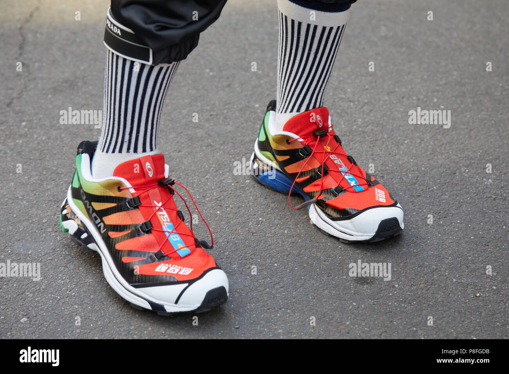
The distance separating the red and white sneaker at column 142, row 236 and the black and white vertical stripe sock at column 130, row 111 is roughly 17.2 cm.
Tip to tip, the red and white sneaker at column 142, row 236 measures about 27.9 cm.
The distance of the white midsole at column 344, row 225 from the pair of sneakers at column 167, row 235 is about 28.2 cm.
